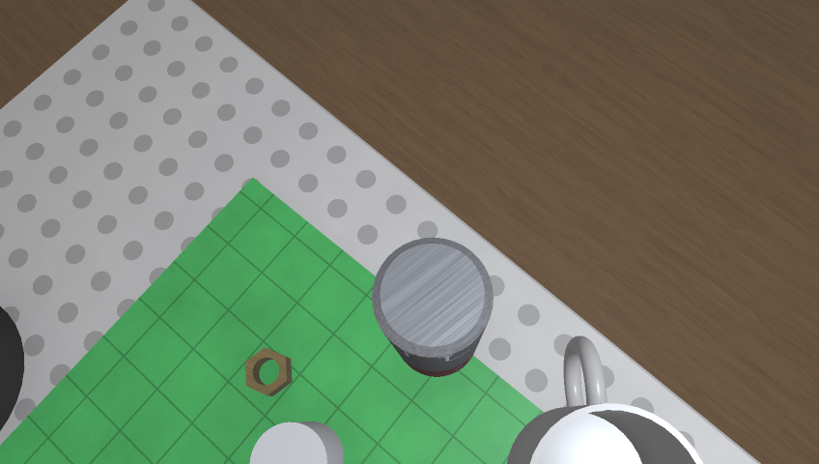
* **measured depth of the mug near (597, 431):** 352 mm
* **depth at the nut near (255, 369):** 371 mm
* **the spot at (288, 379) camera depth:** 367 mm
* **the mug near (597, 431) ↔ the nut near (255, 369) distance:** 214 mm
* **distance from the spot at (643, 361) to the can near (433, 304):** 994 mm
* **estimated 3D distance, the spot at (288, 379) to the spot at (6, 333):** 189 mm
